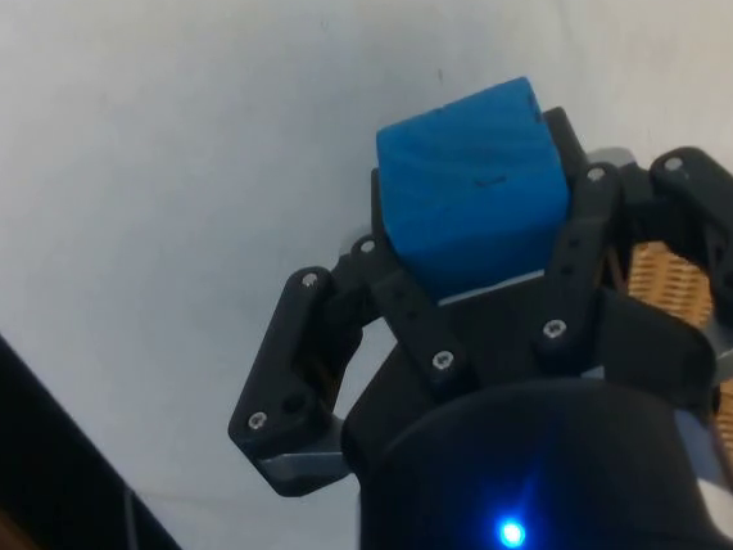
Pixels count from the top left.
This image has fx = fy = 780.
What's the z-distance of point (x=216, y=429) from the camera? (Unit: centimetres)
57.5 cm
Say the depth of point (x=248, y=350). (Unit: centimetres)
50.9 cm
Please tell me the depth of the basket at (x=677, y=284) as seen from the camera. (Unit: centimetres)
41.7 cm
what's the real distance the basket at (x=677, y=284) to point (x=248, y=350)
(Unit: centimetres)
26.4 cm
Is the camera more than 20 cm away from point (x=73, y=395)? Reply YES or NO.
YES
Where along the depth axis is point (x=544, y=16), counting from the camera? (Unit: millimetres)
335 mm
